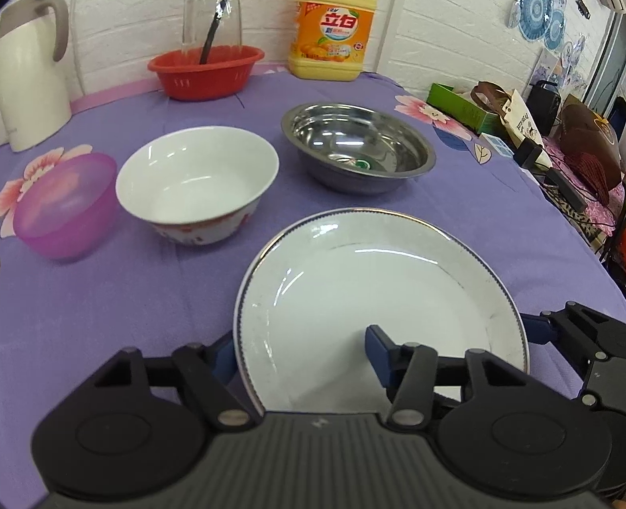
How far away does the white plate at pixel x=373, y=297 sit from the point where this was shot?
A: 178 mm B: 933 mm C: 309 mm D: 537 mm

A: 178 mm

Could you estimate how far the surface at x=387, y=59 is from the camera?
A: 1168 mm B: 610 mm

B: 610 mm

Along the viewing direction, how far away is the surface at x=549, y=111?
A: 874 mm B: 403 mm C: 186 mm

A: 874 mm

